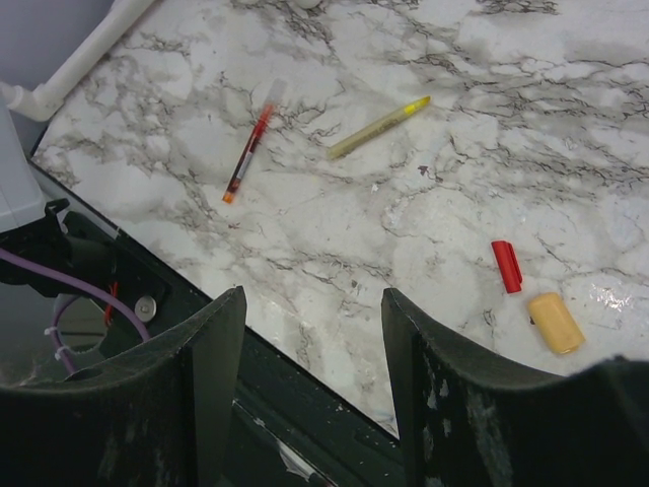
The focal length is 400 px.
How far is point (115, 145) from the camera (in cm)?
50.2
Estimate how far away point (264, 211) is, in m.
0.41
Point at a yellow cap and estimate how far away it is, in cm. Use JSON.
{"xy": [551, 315], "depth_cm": 28.2}
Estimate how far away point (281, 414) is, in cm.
36.2
